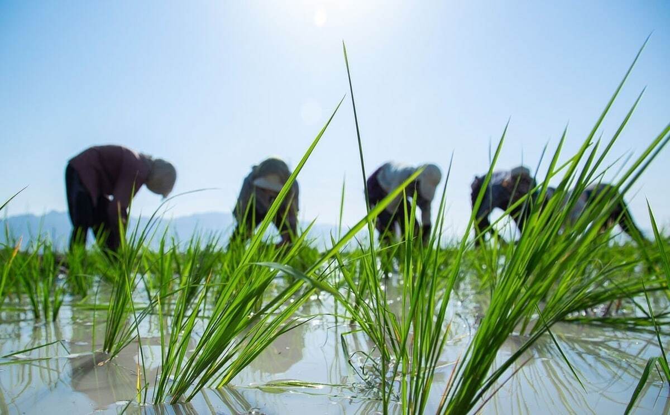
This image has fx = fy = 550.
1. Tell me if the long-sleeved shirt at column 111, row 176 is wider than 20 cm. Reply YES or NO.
YES
